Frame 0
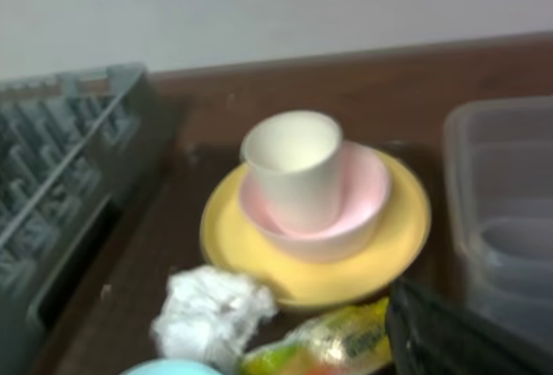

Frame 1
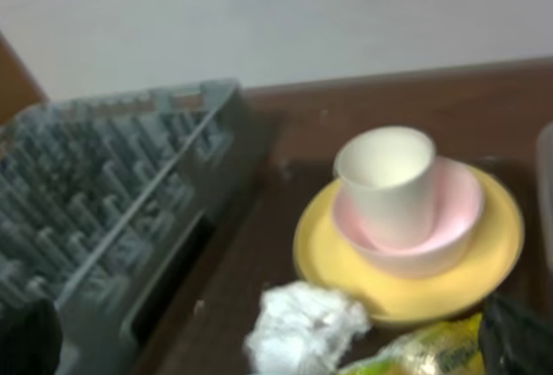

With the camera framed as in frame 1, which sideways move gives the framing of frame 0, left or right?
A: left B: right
B
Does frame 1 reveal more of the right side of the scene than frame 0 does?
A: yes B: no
B
